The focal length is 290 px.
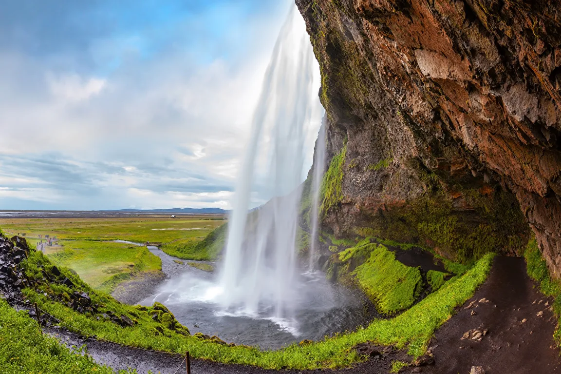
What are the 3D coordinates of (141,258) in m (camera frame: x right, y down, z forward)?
(-21.99, 11.32, 45.91)

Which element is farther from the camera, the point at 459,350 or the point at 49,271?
the point at 49,271

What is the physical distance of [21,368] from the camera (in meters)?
8.85

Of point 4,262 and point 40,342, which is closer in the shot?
point 40,342

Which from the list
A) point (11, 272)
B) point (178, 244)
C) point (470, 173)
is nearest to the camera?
point (11, 272)

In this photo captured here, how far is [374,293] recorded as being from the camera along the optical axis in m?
27.2

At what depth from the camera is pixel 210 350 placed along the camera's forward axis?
1377 centimetres

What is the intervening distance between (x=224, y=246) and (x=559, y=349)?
50.1 metres

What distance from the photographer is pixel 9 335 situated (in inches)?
423

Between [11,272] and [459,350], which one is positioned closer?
[459,350]

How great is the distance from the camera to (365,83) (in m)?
24.7

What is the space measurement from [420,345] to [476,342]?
7.31 ft

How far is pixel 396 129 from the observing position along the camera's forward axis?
24.7 meters

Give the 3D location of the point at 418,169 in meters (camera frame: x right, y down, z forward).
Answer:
(12.24, -1.52, 25.83)

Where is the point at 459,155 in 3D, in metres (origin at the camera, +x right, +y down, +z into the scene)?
(12.13, -2.15, 19.67)

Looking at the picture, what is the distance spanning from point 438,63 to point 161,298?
1206 inches

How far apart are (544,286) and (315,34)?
24.5m

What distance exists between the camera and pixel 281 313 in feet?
82.8

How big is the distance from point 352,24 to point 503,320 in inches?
701

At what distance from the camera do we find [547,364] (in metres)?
9.26

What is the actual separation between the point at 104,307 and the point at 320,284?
882 inches

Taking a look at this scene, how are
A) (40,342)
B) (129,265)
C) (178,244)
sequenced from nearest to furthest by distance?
(40,342), (129,265), (178,244)

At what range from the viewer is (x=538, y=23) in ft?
23.6
